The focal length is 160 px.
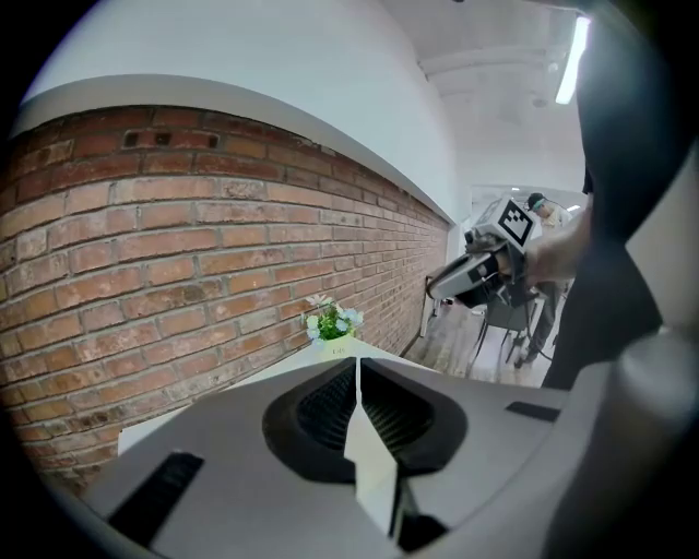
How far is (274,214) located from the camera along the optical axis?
0.416m

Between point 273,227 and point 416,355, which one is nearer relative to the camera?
point 273,227

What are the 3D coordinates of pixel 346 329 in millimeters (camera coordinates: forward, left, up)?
(480, 17, -150)

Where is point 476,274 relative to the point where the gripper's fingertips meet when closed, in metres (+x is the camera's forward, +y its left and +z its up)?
(0.087, -0.164, 0.060)

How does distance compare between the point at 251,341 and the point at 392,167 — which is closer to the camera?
the point at 251,341

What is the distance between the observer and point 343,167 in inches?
22.60

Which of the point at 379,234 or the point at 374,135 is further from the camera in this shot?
the point at 379,234

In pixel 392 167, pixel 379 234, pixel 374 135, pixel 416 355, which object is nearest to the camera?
pixel 374 135

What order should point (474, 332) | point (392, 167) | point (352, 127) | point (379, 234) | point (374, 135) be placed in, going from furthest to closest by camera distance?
point (474, 332), point (379, 234), point (392, 167), point (374, 135), point (352, 127)

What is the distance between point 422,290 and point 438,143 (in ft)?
4.783

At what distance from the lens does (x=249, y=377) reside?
405 mm

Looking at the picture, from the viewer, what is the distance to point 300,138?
414mm

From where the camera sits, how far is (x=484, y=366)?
1.290 m

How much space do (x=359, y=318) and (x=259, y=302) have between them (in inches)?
11.67

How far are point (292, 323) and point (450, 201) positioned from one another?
2.183m

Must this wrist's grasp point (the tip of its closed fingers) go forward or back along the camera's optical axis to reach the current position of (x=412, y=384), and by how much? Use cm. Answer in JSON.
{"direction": "back", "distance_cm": 3.8}

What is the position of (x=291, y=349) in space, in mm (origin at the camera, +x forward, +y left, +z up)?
(520, 210, -242)

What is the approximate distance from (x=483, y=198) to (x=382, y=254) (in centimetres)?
479.7

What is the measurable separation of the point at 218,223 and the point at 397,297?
1.073 metres

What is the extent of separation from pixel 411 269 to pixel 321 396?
132.7cm

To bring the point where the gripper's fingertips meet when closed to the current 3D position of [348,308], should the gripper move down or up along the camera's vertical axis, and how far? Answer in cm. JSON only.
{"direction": "down", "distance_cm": 7.8}

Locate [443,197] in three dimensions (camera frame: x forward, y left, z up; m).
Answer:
(1.416, -0.906, 0.817)

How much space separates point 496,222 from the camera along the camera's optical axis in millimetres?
175

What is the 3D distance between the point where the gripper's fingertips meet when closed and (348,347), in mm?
445

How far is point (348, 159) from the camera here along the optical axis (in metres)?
0.588

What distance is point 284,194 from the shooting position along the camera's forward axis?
426 millimetres

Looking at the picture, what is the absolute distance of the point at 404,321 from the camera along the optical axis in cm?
137.4
